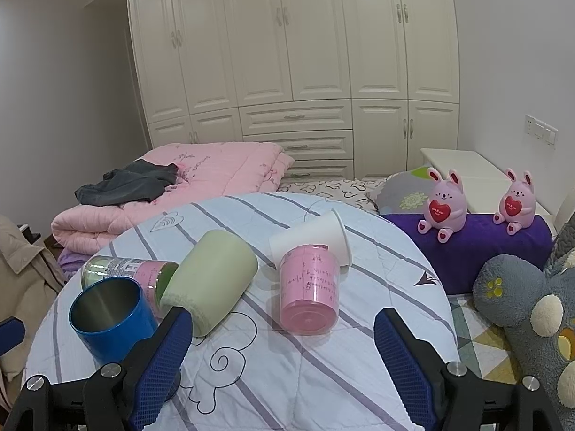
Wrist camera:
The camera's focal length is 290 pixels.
[request] Suppose the purple cushion near 457,261 gets bumped leftward in the photo. Does that move it toward the centre?
[reply] Yes.
[request] Suppose a camera move to centre the purple cushion near 457,261 is too small. Which side of centre will the purple cushion near 457,261 still be on, right or left?
[reply] Right.
